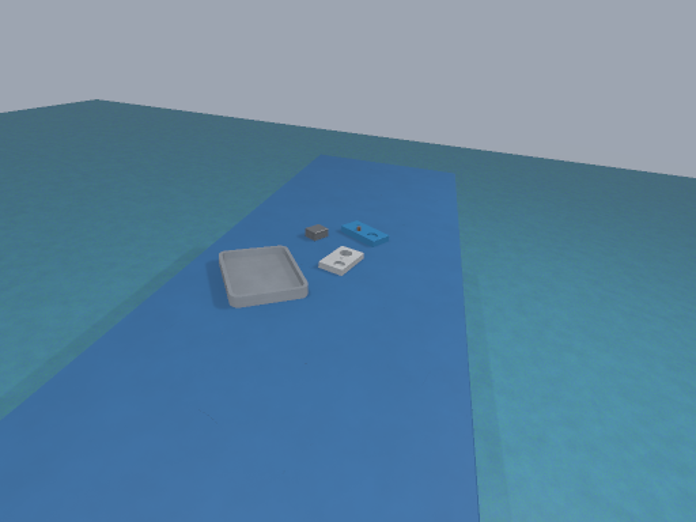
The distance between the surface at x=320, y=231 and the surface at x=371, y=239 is 5 inches.
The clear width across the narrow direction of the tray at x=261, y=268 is 5 inches.
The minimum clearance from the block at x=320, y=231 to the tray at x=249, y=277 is 4 inches.
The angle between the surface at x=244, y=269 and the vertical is 90°.
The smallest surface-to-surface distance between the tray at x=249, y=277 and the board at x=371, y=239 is 7 inches.
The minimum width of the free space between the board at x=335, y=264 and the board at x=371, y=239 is 2 inches.
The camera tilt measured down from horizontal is 28°.
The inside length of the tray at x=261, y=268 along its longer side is 6 inches.
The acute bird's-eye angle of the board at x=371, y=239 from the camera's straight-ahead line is 47°.
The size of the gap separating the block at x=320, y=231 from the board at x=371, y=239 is 2 inches.
